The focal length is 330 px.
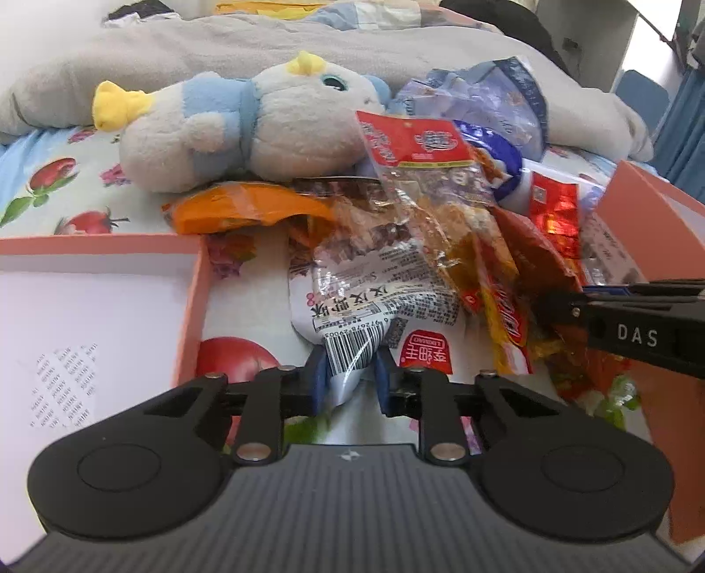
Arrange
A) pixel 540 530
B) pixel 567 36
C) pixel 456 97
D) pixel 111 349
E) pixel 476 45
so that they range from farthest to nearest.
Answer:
pixel 567 36
pixel 476 45
pixel 456 97
pixel 111 349
pixel 540 530

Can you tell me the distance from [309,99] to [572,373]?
264mm

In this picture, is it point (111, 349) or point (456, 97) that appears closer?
point (111, 349)

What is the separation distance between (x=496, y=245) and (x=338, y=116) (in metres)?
0.143

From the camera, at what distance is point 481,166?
253 mm

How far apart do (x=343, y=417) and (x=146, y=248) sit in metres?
0.149

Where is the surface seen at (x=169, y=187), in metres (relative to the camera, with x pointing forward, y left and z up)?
(0.216, 0.138, 0.068)

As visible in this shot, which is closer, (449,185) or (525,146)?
(449,185)

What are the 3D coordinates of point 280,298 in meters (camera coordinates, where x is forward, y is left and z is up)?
(0.197, 0.043, -0.012)

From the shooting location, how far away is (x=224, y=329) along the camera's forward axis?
0.573 ft

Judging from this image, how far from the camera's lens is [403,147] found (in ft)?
0.720

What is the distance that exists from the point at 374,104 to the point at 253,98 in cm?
10.1

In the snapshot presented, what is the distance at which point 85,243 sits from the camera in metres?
0.162

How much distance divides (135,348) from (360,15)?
2.873 feet

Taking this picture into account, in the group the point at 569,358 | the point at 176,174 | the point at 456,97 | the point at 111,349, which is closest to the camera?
the point at 111,349

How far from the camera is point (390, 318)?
165 mm

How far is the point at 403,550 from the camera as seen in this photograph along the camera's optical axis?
0.118 ft

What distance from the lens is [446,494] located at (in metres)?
0.047

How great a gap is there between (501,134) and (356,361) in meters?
0.274

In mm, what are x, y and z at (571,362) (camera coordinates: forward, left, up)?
(174, -141, -55)

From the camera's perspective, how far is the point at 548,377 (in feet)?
0.598

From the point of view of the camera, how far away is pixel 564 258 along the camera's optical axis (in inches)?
9.38

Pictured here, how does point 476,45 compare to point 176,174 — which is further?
point 476,45
